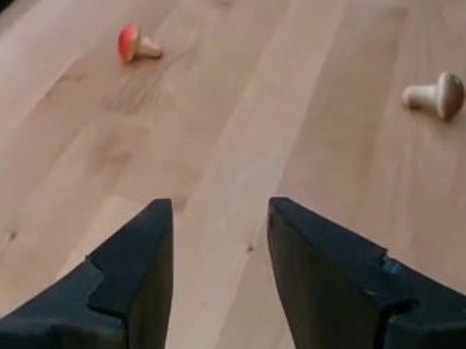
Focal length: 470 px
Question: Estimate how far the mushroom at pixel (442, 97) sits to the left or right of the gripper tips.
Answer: Right by 0.16 m

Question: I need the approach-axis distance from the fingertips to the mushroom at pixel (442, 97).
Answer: 0.19 m

